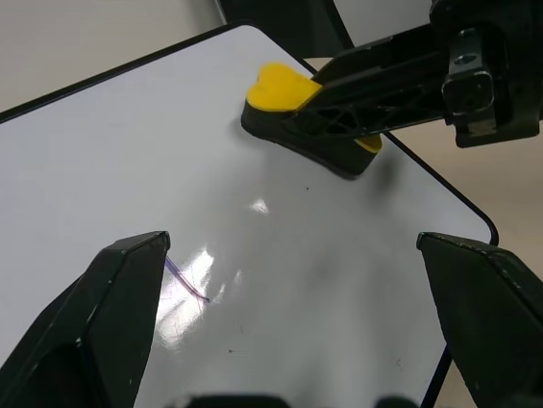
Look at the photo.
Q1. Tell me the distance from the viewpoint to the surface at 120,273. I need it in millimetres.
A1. 71 mm

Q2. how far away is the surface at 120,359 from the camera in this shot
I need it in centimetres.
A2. 6.9 cm

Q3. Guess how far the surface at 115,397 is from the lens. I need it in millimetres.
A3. 66 mm

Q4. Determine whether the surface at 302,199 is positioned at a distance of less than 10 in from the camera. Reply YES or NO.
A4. YES

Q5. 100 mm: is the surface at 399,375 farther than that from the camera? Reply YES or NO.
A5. YES

